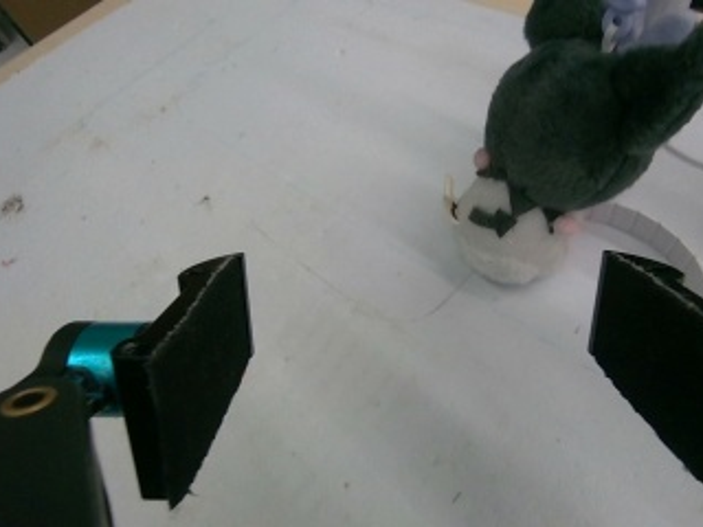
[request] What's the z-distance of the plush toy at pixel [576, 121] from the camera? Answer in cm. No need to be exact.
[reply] Around 15 centimetres.
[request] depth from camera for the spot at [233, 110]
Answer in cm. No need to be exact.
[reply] Around 35 centimetres.
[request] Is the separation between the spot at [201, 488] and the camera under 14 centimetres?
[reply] No.
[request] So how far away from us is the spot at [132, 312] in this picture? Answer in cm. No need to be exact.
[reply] Around 27 centimetres.
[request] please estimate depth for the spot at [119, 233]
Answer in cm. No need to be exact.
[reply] Around 30 centimetres.
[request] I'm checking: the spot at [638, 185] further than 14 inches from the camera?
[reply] No.
